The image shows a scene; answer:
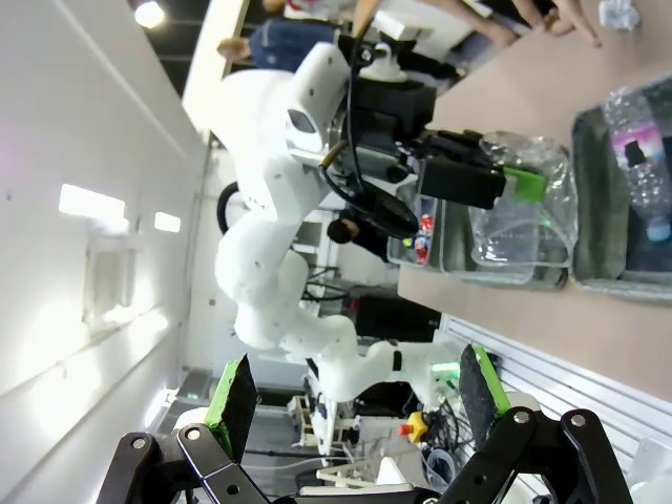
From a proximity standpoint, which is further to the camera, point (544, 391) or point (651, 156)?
point (544, 391)

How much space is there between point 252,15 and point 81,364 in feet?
17.07

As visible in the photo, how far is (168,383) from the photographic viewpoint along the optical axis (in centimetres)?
485.2

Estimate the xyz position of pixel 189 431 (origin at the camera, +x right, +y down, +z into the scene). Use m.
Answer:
(-0.044, 0.051, 0.103)

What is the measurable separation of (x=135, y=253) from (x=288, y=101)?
3.65 meters

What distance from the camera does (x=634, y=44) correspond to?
0.35m

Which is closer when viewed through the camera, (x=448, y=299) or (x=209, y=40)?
(x=448, y=299)

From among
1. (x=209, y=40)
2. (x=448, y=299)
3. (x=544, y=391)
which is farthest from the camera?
(x=209, y=40)

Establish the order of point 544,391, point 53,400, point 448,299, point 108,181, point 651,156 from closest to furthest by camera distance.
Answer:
1. point 651,156
2. point 544,391
3. point 448,299
4. point 53,400
5. point 108,181

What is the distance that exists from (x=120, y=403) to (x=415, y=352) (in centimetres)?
318.0

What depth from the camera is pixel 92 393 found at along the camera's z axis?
7.938 ft

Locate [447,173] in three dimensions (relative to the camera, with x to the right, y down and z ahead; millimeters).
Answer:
(79, -60, 256)

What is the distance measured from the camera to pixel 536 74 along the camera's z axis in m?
0.59

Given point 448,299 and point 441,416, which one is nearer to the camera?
point 448,299

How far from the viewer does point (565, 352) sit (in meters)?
0.48

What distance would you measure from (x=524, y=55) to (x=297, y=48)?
221.7 centimetres

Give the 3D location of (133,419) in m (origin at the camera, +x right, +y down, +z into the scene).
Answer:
(-2.072, 1.642, 3.399)

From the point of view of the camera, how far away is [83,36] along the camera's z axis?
171.7cm

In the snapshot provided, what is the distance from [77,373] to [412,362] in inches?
92.28

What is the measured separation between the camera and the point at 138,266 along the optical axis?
347.6cm

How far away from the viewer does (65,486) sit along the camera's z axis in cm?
183.7

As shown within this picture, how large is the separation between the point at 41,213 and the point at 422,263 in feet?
6.73

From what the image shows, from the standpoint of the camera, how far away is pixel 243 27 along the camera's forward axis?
4986 mm
